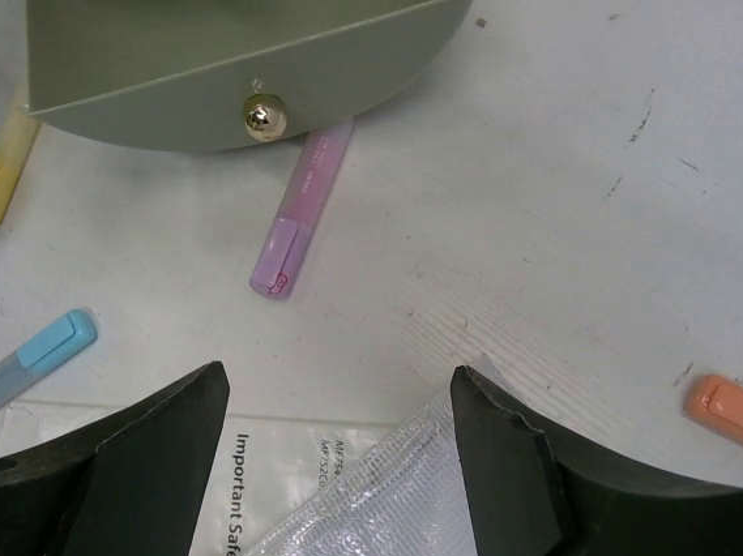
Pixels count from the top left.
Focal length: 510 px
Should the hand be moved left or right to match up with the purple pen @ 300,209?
Left.
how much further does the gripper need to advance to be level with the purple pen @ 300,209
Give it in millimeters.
Around 151 millimeters.
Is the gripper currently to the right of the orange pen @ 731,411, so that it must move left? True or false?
False.
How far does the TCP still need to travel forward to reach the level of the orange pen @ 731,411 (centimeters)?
Around 3.5 centimeters.
